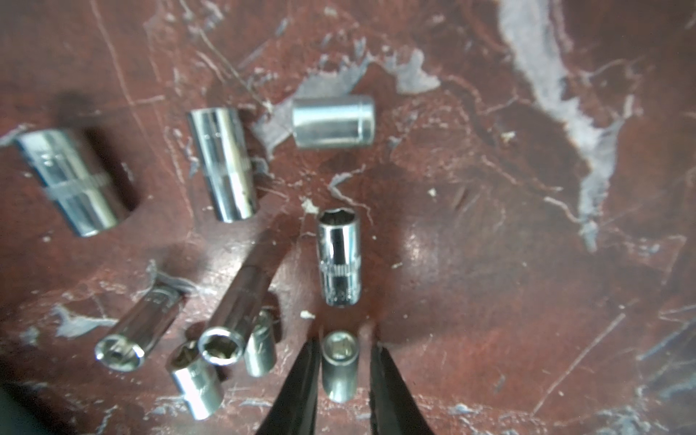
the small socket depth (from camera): 9 centimetres
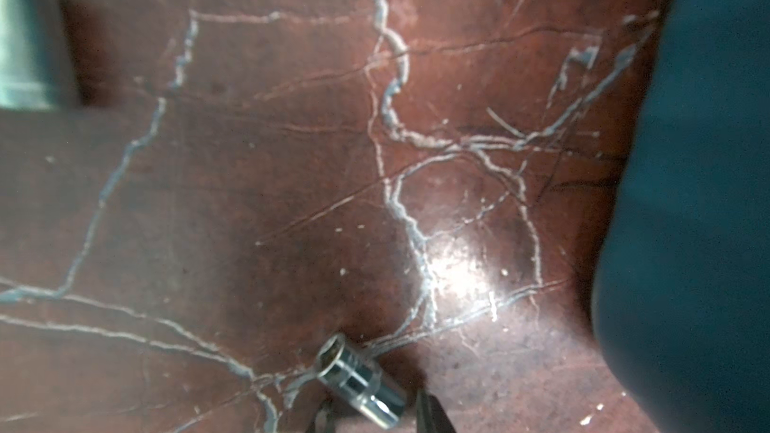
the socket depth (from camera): 9 centimetres
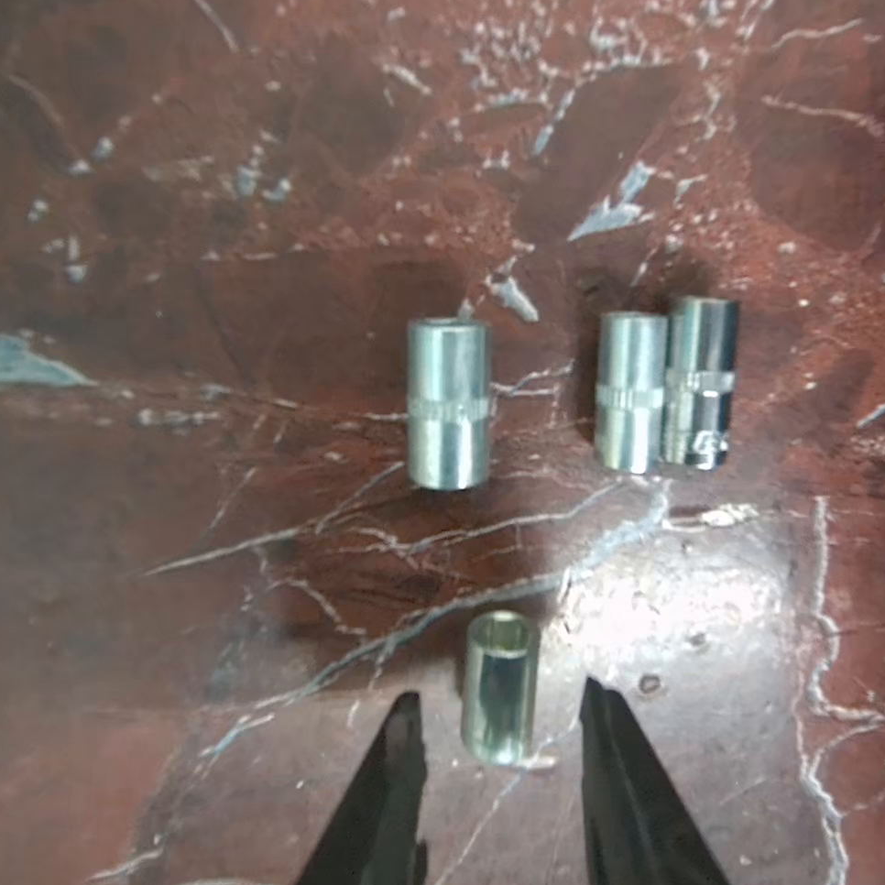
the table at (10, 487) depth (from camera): 10 centimetres
